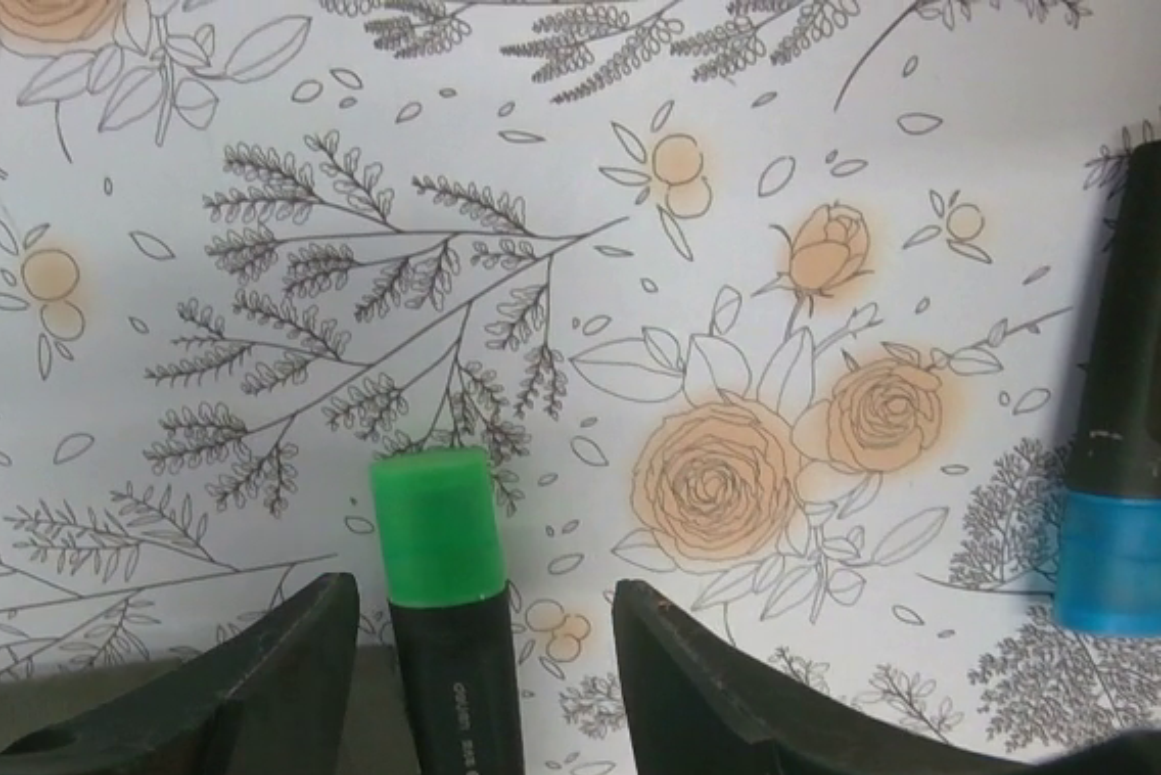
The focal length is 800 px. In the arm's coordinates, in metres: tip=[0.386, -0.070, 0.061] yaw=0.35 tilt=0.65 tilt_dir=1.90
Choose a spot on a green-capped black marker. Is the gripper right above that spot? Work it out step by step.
Green-capped black marker: at (440, 546)
Where the gripper would land: (483, 552)
Gap right in the image ≈ -0.009 m
Gap up in the image ≈ 0.001 m
Image right, in the arm's axes = (cos(yaw), sin(yaw)) = (cos(0.35), sin(0.35)) = (0.939, 0.343)
Image up, in the arm's axes = (-sin(yaw), cos(yaw)) = (-0.343, 0.939)
Move = gap right × image right + gap up × image up = -0.009 × (0.939, 0.343) + 0.001 × (-0.343, 0.939) = (-0.009, -0.002) m
Target = tip + move = (0.386, -0.070) + (-0.009, -0.002) = (0.377, -0.072) m
Length of the move = √((-0.009)² + (-0.002)²) = 0.009 m
Lined up (within 0.02 m)? 0.009 < 0.02, so yes
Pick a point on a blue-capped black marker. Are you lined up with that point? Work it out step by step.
Blue-capped black marker: at (1108, 577)
Where the gripper would land: (483, 552)
Gap right in the image ≈ 0.139 m
Gap up in the image ≈ -0.005 m
Image right, in the arm's axes = (cos(yaw), sin(yaw)) = (cos(0.35), sin(0.35)) = (0.939, 0.343)
Image up, in the arm's axes = (-sin(yaw), cos(yaw)) = (-0.343, 0.939)
Move = gap right × image right + gap up × image up = 0.139 × (0.939, 0.343) + (-0.005) × (-0.343, 0.939) = (0.132, 0.043) m
Target = tip + move = (0.386, -0.070) + (0.132, 0.043) = (0.518, -0.027) m
Length of the move = √(0.132² + 0.043²) = 0.139 m
Lined up (within 0.02 m)? 0.139 ≥ 0.02, so no
